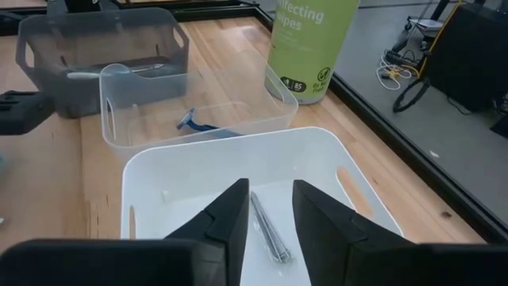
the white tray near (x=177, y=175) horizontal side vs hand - left
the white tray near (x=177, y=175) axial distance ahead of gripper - 12.5 cm
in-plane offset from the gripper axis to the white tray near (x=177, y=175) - 8.3 cm left, 5.9 cm down
